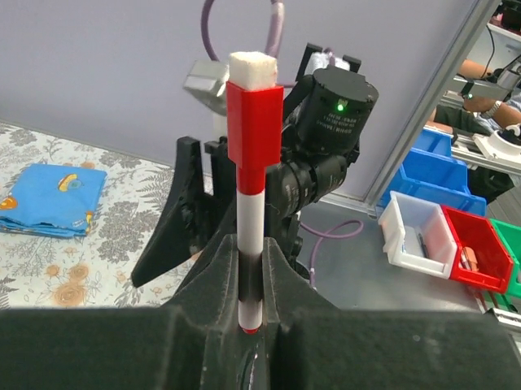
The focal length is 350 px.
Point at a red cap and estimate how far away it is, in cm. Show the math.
Position in the image: (253, 106)
Endpoints: (228, 138), (280, 138)
Span in pixels = 280 - 228 = 52 px
True span ~ 1.5 cm
Distance from the camera = focal length * true span / span in pixels = 350 * 1.5 / 52 = 10.1 cm
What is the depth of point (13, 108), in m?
0.836
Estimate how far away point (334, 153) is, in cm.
30.0
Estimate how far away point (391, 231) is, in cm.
74.9
